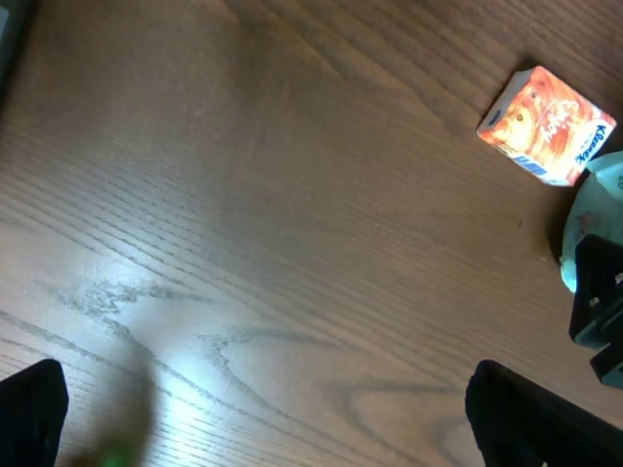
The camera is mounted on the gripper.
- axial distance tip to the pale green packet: 20.9 centimeters
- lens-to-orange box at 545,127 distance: 28.0 centimeters
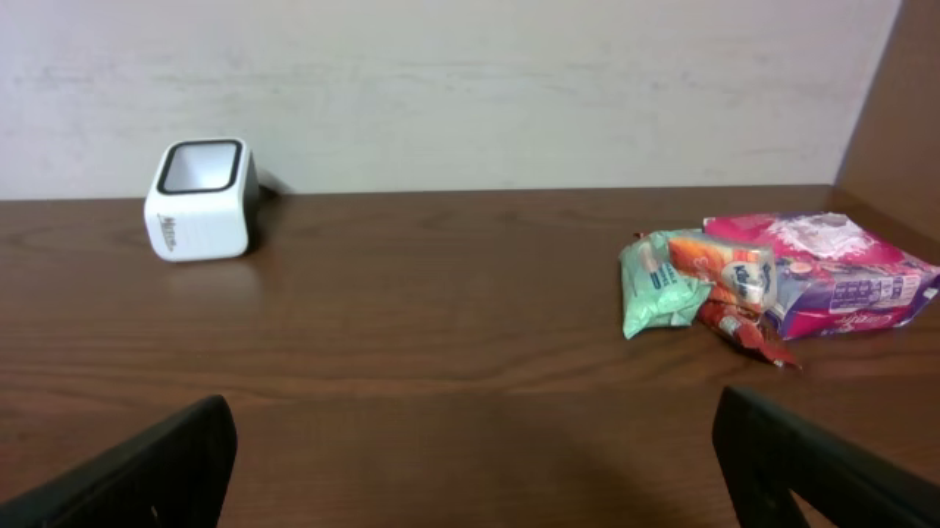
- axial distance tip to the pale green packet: 25.6 centimeters
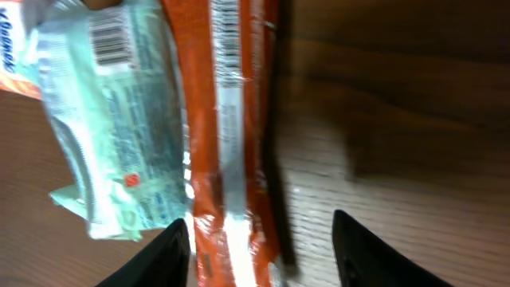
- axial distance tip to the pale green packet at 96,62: 3.0 centimeters
